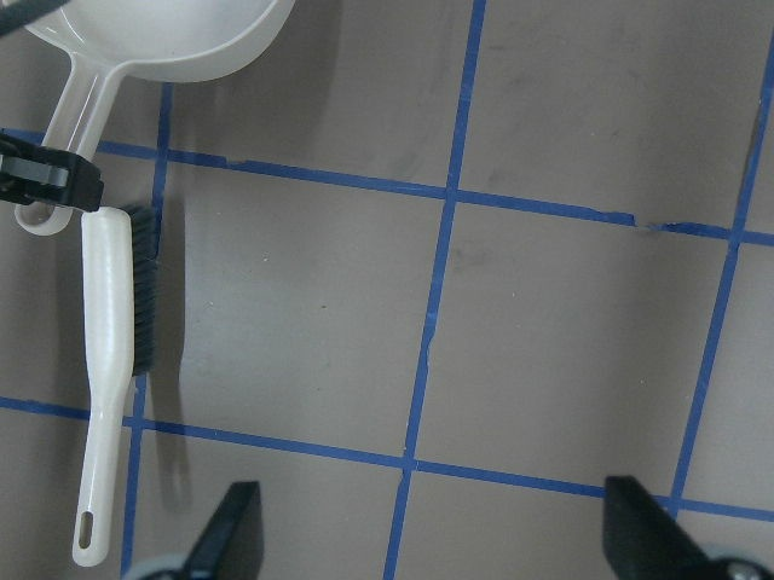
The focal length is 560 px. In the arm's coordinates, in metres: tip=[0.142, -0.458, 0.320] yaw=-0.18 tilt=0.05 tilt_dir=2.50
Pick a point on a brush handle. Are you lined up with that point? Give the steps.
Brush handle: pixel (109, 278)
Where the gripper would land: (421, 330)
Gap right in the picture ≈ -0.239 m
Gap up in the picture ≈ 0.051 m
Picture right, in the arm's axes = (cos(yaw), sin(yaw)) = (cos(-0.18), sin(-0.18)) = (0.984, -0.179)
Picture up, in the arm's axes = (-sin(yaw), cos(yaw)) = (0.179, 0.984)
Move = gap right * picture right + gap up * picture up = -0.239 * (0.984, -0.179) + 0.051 * (0.179, 0.984) = (-0.226, 0.093) m
New position = tip + move = (0.142, -0.458) + (-0.226, 0.093) = (-0.084, -0.365) m
Distance to move = sqrt((-0.226)^2 + 0.093^2) = 0.244 m
Lined up (within 0.02 m)? 0.244 >= 0.02, so no
